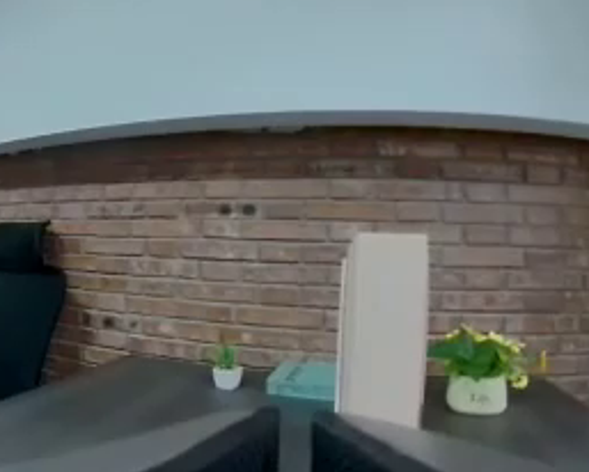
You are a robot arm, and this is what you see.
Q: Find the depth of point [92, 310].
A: Roughly 101.8 cm from the viewpoint.
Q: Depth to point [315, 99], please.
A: The camera is 81.7 cm from point [315, 99].
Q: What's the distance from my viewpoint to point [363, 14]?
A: Around 81.9 cm.
